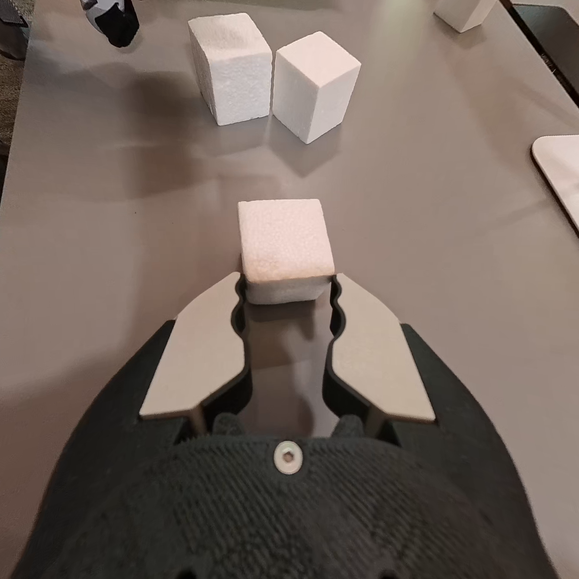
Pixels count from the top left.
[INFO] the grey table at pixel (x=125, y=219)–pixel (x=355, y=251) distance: 17.4 centimetres.
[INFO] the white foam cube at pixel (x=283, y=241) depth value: 13.1 centimetres.
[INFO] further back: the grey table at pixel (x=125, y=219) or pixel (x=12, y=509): The grey table at pixel (x=125, y=219).
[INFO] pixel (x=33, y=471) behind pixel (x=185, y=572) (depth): 8.9 centimetres.
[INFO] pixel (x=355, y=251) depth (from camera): 19.3 centimetres.
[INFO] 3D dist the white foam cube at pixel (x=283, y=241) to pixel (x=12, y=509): 19.1 centimetres.
